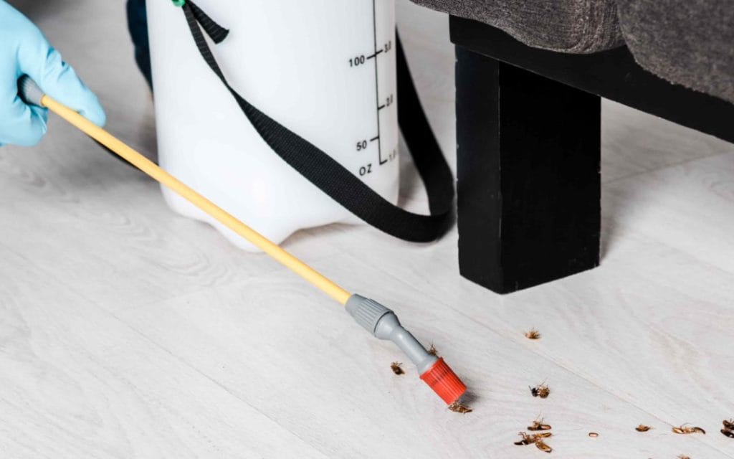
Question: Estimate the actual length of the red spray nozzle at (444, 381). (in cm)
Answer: 2.5cm

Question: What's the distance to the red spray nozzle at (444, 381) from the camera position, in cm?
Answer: 96.5cm

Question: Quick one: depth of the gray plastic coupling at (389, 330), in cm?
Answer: 99.7cm

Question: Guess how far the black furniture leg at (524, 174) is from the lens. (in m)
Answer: 1.067m

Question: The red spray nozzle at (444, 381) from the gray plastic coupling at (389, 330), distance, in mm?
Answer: 54mm

